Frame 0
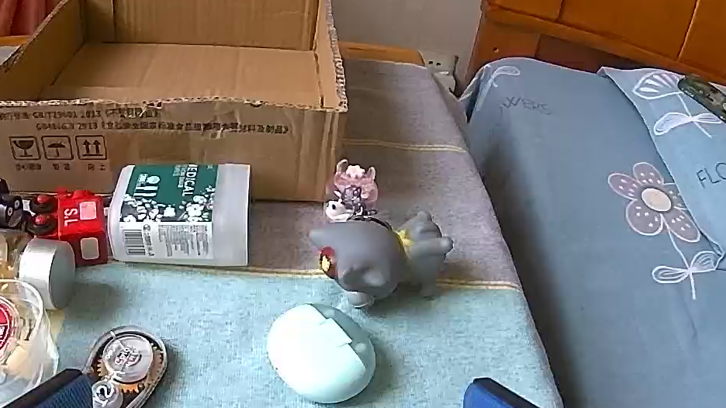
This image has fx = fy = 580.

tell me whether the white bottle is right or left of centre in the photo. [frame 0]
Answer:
left
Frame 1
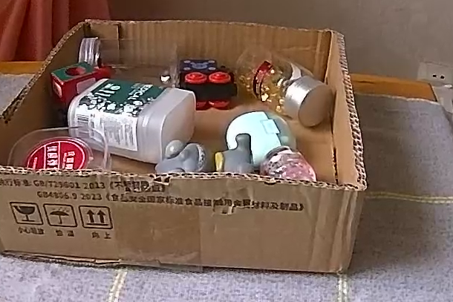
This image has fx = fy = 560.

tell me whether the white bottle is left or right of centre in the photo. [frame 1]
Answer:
left
